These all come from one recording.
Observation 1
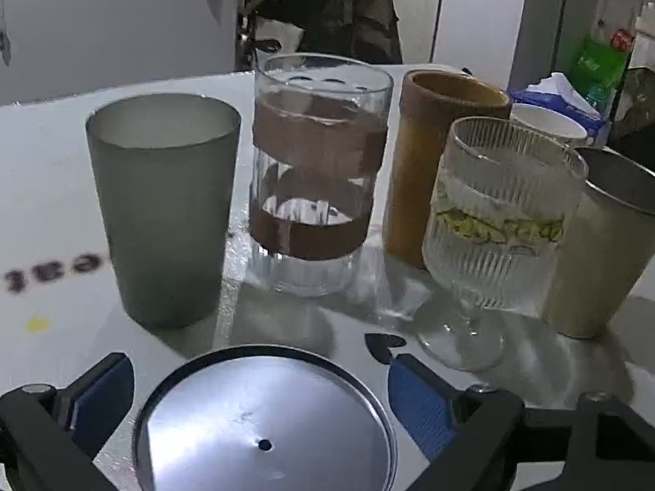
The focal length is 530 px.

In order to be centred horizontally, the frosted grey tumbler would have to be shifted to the right.
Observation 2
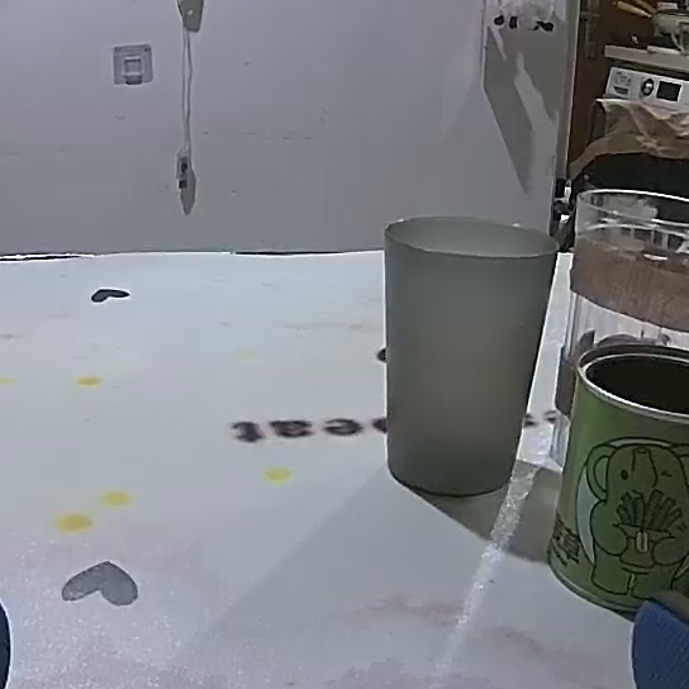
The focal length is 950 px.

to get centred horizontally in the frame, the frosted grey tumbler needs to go left.
